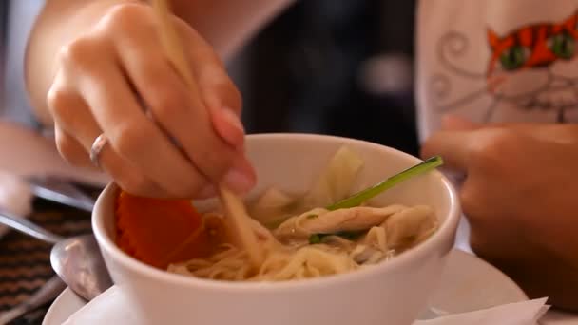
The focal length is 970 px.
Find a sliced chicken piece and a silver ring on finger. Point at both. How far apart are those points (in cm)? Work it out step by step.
Sliced chicken piece: pixel (334, 221), depth ≈ 41.1 cm
Silver ring on finger: pixel (98, 149), depth ≈ 41.3 cm
Difference in the image plane ≈ 10.5 cm
Depth difference = 41.3 - 41.1 = 0.2 cm
Distance = sqrt(difference in the image plane^2 + depth difference^2) = sqrt(10.5^2 + 0.2^2) = 10.5 cm
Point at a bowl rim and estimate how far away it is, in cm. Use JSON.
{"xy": [298, 284], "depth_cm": 33.8}
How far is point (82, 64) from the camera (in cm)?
41.3
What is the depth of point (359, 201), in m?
0.432
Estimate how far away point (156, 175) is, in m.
0.395
